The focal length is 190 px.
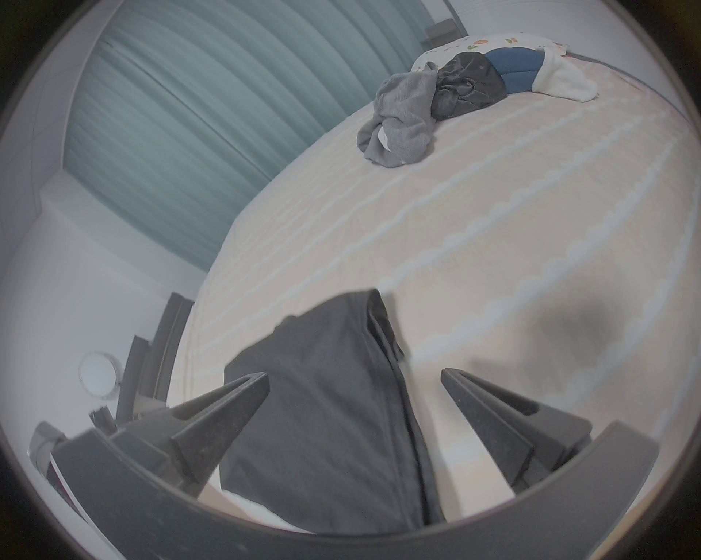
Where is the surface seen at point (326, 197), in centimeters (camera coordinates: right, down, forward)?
(-4.9, -17.6, 38.3)

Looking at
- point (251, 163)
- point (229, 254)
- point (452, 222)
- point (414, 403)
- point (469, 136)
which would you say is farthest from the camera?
point (251, 163)

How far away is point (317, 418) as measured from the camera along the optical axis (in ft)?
0.472

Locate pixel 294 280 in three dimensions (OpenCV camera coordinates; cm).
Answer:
(-8.9, 0.1, 29.7)

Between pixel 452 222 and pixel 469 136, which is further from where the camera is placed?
pixel 469 136

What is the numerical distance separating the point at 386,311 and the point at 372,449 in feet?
0.367

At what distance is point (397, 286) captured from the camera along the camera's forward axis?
0.181 metres

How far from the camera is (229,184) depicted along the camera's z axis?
136.6cm

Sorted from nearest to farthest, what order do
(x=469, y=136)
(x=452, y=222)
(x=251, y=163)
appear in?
(x=452, y=222), (x=469, y=136), (x=251, y=163)

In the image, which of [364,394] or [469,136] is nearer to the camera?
[364,394]

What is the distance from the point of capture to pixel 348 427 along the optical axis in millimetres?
126

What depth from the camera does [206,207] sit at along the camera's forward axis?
4.860 feet

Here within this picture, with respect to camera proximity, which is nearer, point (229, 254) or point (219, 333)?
point (219, 333)

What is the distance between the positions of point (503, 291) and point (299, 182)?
0.653 metres

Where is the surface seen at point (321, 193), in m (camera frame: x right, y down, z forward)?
(-0.065, -0.202, 0.413)

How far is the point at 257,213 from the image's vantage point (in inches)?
31.31

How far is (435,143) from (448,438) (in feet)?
1.234

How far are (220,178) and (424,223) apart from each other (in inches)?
71.67

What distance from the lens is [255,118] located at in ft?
3.276

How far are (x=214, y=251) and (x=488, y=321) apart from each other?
250.7 cm

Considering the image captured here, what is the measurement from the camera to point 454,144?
0.227 meters

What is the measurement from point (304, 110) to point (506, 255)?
152.7 cm

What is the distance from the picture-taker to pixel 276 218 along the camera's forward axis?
534mm
